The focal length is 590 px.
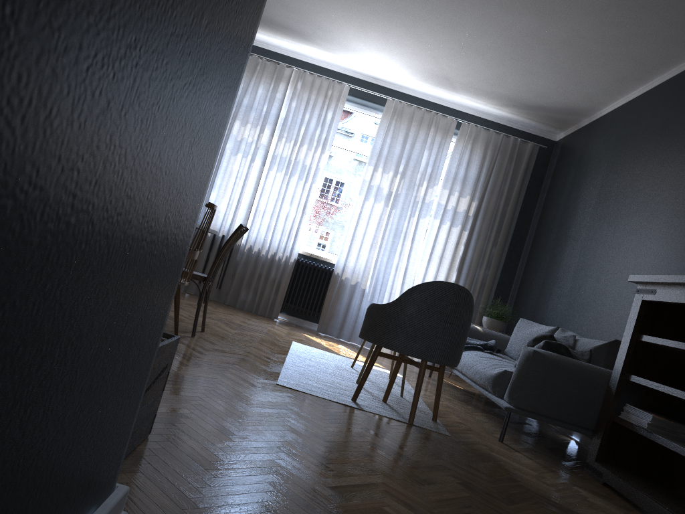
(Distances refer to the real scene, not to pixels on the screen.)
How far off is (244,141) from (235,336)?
2.97 meters

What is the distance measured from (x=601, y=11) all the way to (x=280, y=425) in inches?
145

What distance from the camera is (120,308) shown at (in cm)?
94

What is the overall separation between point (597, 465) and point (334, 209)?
171 inches

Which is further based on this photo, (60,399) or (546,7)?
(546,7)

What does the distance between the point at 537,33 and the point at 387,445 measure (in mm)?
3665

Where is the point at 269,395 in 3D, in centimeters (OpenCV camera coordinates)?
(-36, 63, 292)

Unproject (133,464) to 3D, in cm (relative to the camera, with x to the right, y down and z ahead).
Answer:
(-57, 54, 162)

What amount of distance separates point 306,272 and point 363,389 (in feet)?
9.69

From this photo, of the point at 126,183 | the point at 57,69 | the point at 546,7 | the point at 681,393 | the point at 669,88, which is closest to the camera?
the point at 57,69

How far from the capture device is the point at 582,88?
5.50 m

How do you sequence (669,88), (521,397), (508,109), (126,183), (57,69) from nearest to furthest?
(57,69) < (126,183) < (521,397) < (669,88) < (508,109)

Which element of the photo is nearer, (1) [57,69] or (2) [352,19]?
(1) [57,69]

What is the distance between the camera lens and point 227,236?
662cm

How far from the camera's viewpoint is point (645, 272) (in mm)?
4211

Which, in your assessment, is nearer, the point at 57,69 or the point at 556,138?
the point at 57,69

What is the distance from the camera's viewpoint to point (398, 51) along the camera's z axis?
5950 millimetres

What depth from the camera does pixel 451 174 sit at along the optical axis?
6756 millimetres

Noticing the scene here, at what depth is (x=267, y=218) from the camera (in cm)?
666

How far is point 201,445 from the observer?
1.92m

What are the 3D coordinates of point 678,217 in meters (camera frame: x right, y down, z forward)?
(2.28, -0.33, 4.02)

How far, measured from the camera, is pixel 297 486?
182 cm

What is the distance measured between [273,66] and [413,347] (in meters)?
4.52
